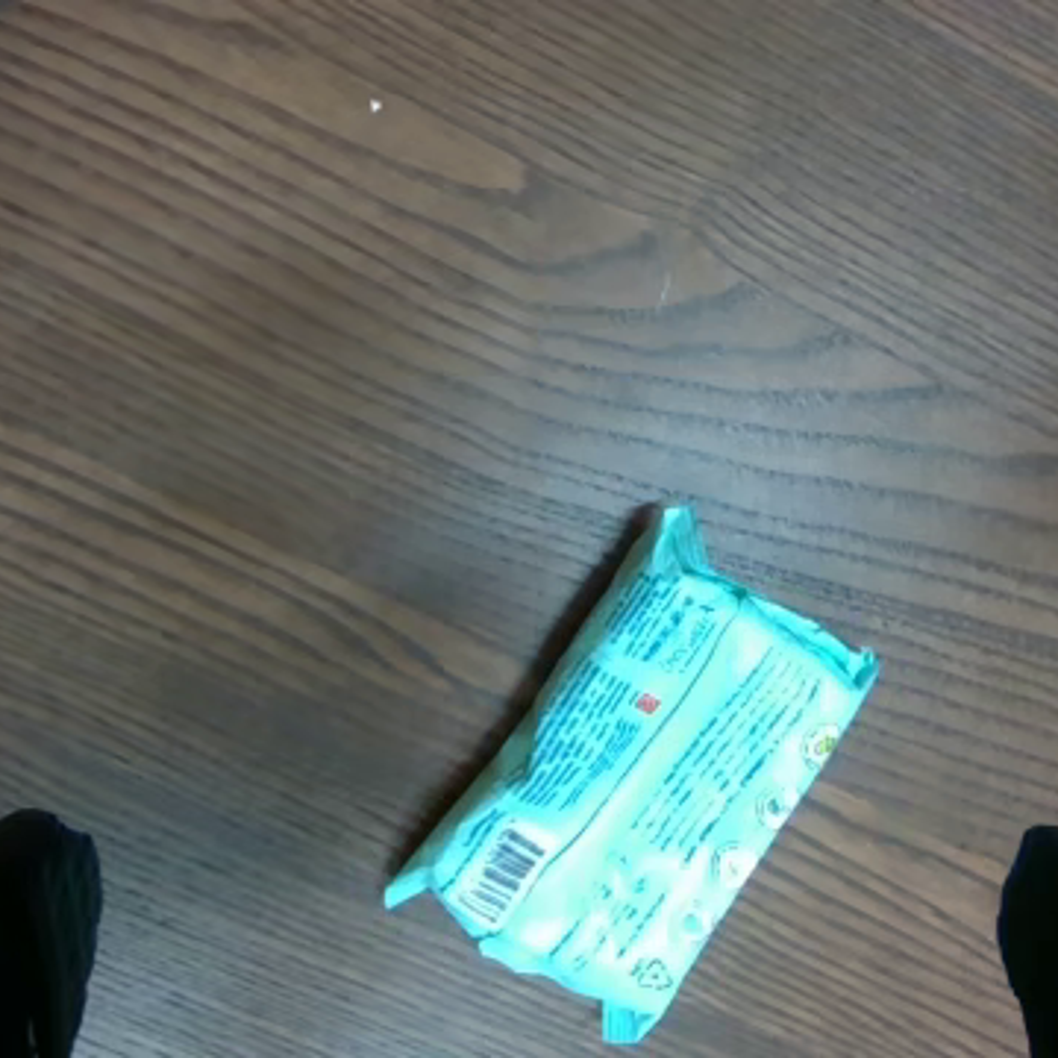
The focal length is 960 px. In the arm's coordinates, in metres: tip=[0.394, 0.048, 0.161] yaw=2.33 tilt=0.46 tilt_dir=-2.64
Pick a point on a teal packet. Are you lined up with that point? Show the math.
Teal packet: at (586, 862)
Spot straight below the gripper: (460, 649)
Error right in the image ≈ 0.032 m
Error up in the image ≈ -0.052 m
Image right, in the arm's axes = (cos(yaw), sin(yaw)) = (cos(2.33), sin(2.33)) = (-0.688, 0.725)
Image up, in the arm's axes = (-sin(yaw), cos(yaw)) = (-0.725, -0.688)
Move = error right · image right + error up · image up = 0.032 · (-0.688, 0.725) + (-0.052) · (-0.725, -0.688) = (0.016, 0.059) m
Goal = tip + move = (0.394, 0.048) + (0.016, 0.059) = (0.410, 0.107) m
Distance to move = √(0.016² + 0.059²) = 0.061 m
Lined up (within 0.02 m)? 0.061 ≥ 0.02, so no
